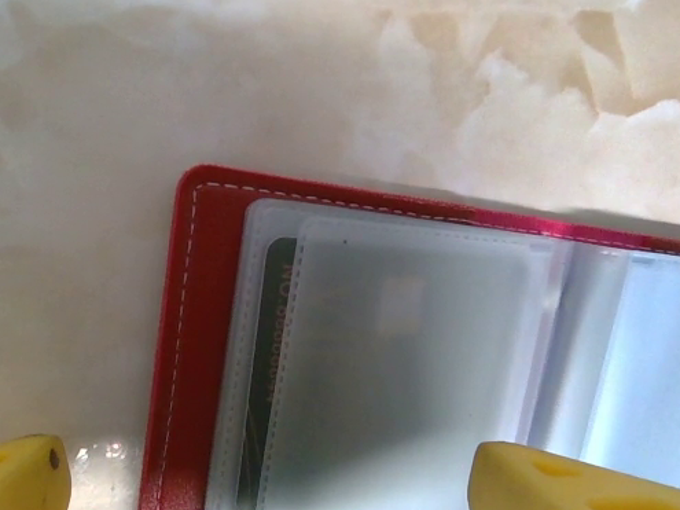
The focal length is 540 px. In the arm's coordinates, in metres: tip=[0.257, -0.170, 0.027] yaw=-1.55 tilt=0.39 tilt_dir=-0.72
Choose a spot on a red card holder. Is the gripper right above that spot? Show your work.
Red card holder: pixel (214, 195)
Where the gripper would land: (254, 435)
Gap right in the image: about -0.007 m
Gap up in the image: about 0.046 m
Image right, in the arm's axes = (cos(yaw), sin(yaw)) = (cos(-1.55), sin(-1.55)) = (0.021, -1.000)
Image up, in the arm's axes = (-sin(yaw), cos(yaw)) = (1.000, 0.021)
Move = gap right * image right + gap up * image up = -0.007 * (0.021, -1.000) + 0.046 * (1.000, 0.021) = (0.046, 0.008) m
Target = tip + move = (0.257, -0.170) + (0.046, 0.008) = (0.303, -0.162) m
Length of the move = sqrt(0.046^2 + 0.008^2) = 0.047 m
Lined up (within 0.02 m)? 0.047 >= 0.02, so no
